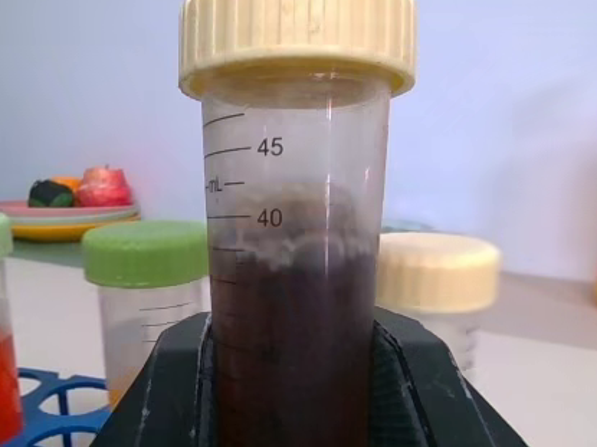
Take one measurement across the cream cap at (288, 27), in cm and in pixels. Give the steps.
Real size ≈ 3.1 cm
Edge pixels: (180, 30), (415, 25)
Apparent size = √((415 - 180)² + (30 - 25)²) = 235 px
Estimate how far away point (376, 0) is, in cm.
7.0
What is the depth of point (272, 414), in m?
0.079
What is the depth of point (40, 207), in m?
0.739
